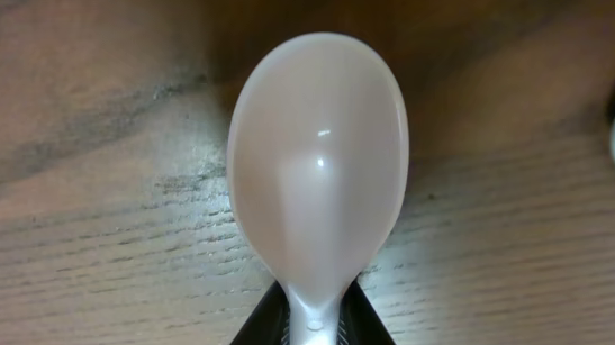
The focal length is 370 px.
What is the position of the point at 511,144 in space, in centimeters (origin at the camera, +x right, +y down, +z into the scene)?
(3.9, -0.5, 6.9)

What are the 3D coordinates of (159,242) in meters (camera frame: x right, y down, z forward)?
(-0.036, 0.017, 0.090)

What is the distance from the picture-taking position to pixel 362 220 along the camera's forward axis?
0.247 ft

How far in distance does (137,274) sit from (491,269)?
9.1cm

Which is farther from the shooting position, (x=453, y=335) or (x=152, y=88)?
(x=453, y=335)

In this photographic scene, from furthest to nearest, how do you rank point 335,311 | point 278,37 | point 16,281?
point 16,281
point 335,311
point 278,37

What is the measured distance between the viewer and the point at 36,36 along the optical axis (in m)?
0.063

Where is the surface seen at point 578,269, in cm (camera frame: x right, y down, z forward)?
(6.5, 2.3, 8.6)

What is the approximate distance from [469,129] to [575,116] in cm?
1.8

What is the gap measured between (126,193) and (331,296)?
5.1 centimetres

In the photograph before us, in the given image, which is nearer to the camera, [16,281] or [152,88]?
[152,88]

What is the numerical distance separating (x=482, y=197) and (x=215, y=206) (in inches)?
2.28

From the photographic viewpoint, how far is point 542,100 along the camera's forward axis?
6.4cm

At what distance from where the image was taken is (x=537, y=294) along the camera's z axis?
0.092 meters

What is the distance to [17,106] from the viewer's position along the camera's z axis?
7.1 cm

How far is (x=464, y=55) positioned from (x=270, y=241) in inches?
2.01

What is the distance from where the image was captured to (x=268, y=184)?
0.072 meters

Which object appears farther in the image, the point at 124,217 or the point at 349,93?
the point at 124,217

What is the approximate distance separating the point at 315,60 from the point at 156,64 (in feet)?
0.092

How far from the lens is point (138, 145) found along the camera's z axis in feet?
0.244

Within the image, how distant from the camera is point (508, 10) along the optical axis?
5.6 centimetres

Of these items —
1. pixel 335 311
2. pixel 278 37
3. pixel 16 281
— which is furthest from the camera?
pixel 16 281

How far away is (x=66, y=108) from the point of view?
7.1 centimetres
